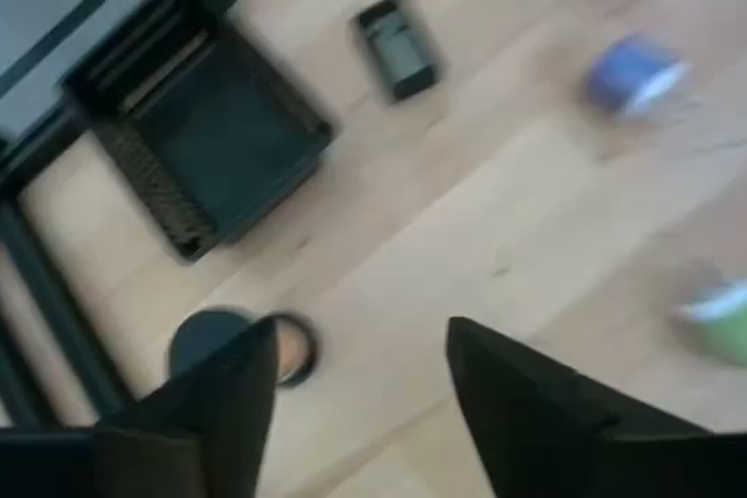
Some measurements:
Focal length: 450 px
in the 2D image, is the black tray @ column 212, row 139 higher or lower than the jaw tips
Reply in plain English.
The black tray @ column 212, row 139 is higher in the 2D image.

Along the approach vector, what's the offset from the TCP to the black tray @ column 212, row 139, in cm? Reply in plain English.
The gripper's remaining advance to be level with the black tray @ column 212, row 139 is 22.0 cm.

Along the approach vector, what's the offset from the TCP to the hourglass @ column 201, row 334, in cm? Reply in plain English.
The gripper's remaining advance to be level with the hourglass @ column 201, row 334 is 6.4 cm.

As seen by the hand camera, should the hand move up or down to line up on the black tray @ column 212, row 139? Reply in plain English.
To line up on the black tray @ column 212, row 139, the camera view shows the gripper should go up.

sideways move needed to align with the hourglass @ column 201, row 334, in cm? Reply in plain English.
Measured sideways from the fingers, the position of the hourglass @ column 201, row 334 is 5.8 cm left.

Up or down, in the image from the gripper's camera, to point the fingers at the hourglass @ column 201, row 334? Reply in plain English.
Aiming the end effector at the hourglass @ column 201, row 334 requires, in the camera image, a move down.

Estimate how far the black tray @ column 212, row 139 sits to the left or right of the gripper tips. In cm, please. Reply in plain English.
Lining my fingers up with the black tray @ column 212, row 139 takes a sideways move of 8.4 cm left.

